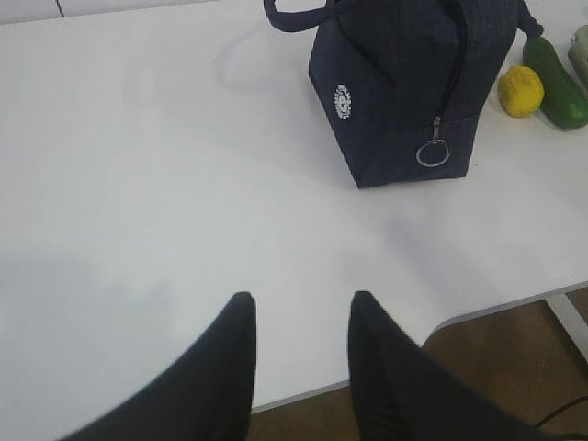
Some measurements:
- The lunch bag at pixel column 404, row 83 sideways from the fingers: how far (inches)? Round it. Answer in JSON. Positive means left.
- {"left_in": -3}
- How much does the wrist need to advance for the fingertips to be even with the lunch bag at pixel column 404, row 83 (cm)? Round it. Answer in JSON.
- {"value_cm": 26}
